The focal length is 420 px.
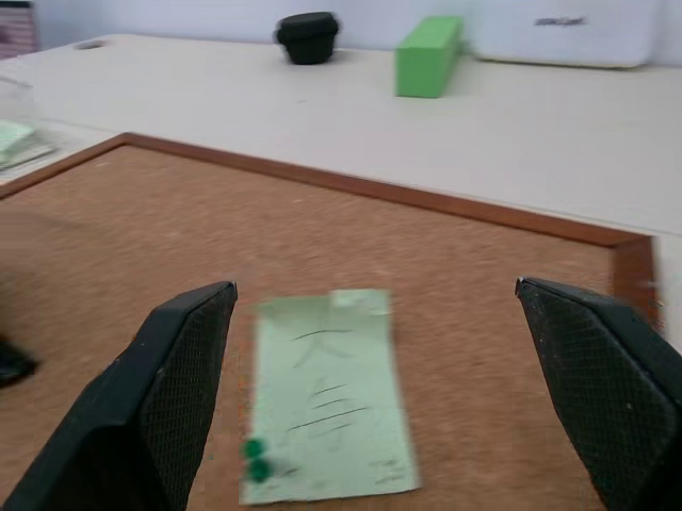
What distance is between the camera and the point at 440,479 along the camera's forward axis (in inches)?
4.78

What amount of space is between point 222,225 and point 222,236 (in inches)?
0.47

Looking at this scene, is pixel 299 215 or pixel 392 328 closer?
pixel 392 328

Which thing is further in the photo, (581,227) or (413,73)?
(413,73)

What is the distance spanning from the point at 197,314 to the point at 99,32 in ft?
3.348

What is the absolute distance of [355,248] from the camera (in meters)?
0.214

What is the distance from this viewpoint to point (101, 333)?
0.176m

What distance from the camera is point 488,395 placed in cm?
14.3

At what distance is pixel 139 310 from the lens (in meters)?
0.186

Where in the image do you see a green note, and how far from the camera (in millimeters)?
(330,399), 144 millimeters

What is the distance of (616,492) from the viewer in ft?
0.217

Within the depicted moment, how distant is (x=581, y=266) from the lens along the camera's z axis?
7.64 inches

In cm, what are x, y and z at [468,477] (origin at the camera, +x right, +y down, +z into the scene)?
(3.9, 6.5, 12.1)

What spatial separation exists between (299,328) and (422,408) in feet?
0.188

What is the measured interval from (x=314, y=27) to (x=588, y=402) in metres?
0.576

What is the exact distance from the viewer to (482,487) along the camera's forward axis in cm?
11.9

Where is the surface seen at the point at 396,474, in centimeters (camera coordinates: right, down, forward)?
(1.9, 6.5, 12.3)

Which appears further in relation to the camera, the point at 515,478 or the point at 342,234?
the point at 342,234
